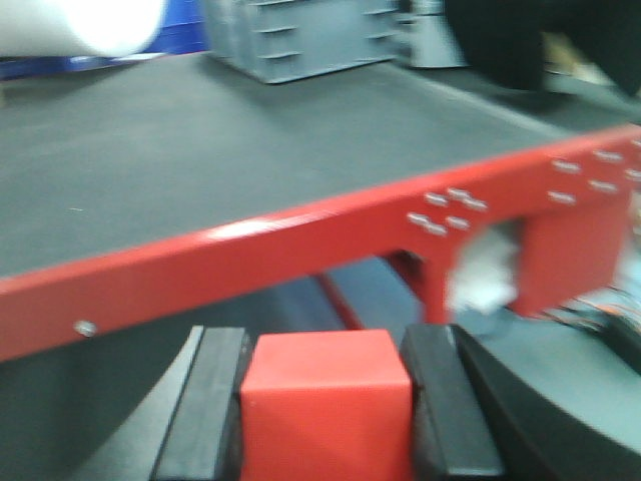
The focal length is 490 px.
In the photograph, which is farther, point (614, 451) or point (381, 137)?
point (381, 137)

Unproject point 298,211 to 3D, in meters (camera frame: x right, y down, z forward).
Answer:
(-0.032, -0.017, 0.739)

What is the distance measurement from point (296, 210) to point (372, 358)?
64.2cm

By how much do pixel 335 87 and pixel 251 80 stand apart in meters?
0.29

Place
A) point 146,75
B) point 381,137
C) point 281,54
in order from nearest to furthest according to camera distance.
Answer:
point 381,137 → point 281,54 → point 146,75

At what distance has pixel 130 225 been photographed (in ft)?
2.44

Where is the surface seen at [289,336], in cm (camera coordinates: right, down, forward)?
(-0.7, 2.6, 11.5)

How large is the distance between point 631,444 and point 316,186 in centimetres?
93.0

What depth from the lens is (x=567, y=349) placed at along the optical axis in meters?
1.37

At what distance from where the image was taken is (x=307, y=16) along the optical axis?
129.1cm

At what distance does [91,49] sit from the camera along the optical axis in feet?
4.77

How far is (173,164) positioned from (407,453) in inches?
35.91

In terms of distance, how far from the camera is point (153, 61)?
182.1 cm

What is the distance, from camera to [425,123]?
102.9 cm

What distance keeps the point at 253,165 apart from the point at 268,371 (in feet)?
2.72

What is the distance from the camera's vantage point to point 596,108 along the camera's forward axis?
3.303 feet

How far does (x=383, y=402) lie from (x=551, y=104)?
1112mm

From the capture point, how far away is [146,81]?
5.163ft

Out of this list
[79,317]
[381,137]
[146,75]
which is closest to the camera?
[79,317]

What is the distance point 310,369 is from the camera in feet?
0.32

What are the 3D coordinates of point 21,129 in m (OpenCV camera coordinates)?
(-0.724, -0.226, 1.212)

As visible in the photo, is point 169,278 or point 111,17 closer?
point 169,278
